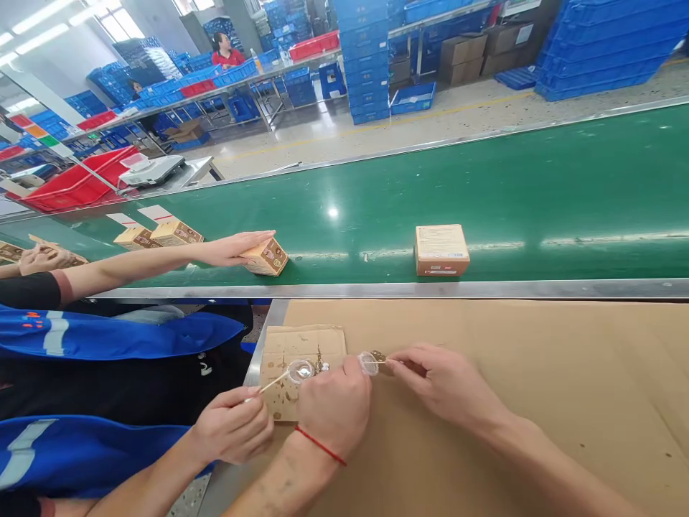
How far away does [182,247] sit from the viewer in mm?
409

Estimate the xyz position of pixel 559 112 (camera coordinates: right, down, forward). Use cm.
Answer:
(157.9, -142.8, 197.2)

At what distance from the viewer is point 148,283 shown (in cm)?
57.3

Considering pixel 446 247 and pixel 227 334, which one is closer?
pixel 446 247

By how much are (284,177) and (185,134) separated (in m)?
4.148

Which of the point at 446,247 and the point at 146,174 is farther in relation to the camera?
the point at 146,174

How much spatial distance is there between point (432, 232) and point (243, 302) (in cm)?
59.8

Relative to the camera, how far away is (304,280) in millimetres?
486

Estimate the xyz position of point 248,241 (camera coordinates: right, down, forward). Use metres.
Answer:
(-0.187, -0.044, 0.429)

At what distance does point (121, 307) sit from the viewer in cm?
70.6

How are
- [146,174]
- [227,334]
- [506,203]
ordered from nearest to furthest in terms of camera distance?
[506,203], [227,334], [146,174]

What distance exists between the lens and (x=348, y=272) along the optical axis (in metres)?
0.482

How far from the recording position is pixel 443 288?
434mm

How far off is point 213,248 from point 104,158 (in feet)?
5.735

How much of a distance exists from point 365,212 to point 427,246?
246mm

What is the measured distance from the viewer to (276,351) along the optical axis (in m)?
0.375

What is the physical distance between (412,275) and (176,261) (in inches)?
18.29

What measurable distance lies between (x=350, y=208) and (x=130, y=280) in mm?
555

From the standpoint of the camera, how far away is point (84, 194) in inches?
42.51

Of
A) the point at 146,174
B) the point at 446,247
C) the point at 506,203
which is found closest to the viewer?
the point at 446,247

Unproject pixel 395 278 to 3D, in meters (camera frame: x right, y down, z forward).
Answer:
(0.096, 0.051, 0.461)

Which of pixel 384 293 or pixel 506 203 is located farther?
pixel 506 203

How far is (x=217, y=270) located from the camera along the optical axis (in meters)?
0.565
